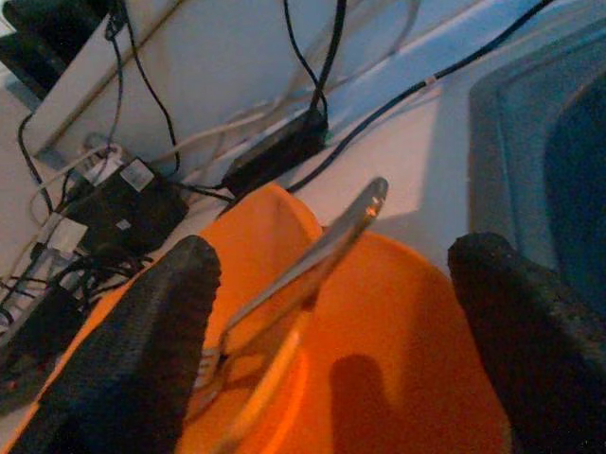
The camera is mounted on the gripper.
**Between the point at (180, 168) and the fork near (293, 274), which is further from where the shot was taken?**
The point at (180, 168)

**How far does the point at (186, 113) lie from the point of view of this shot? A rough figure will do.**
About 472 mm

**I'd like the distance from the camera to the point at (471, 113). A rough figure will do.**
About 269 mm

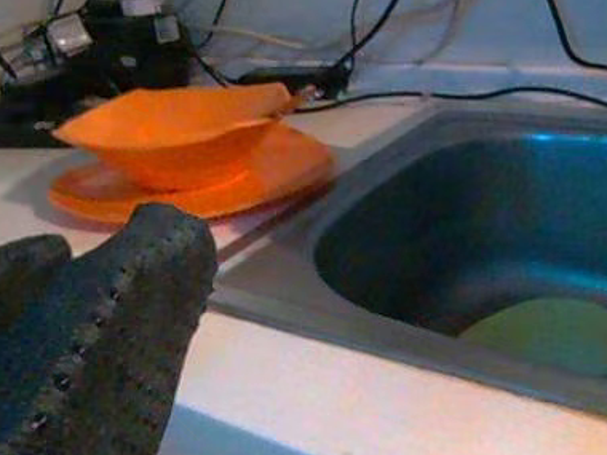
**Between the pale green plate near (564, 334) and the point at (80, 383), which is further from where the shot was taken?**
The pale green plate near (564, 334)

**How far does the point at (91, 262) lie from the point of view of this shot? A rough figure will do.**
About 81 mm

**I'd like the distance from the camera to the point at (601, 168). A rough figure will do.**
About 569 mm

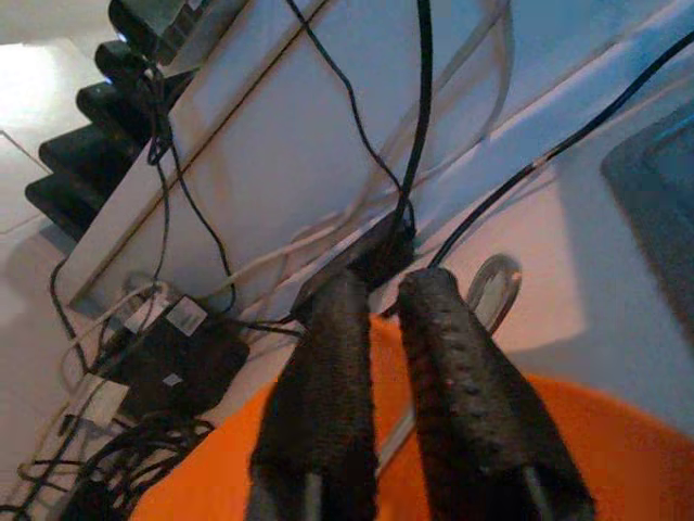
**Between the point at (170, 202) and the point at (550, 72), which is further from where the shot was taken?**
The point at (170, 202)

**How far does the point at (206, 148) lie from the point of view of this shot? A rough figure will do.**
About 402 mm

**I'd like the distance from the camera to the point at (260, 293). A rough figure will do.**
About 497 mm

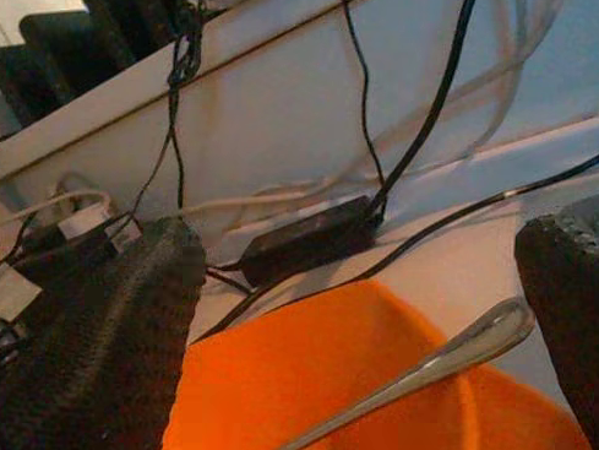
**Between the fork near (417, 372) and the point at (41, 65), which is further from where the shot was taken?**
The point at (41, 65)

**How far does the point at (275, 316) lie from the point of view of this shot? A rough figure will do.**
About 266 mm

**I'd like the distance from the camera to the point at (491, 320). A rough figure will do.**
About 164 mm

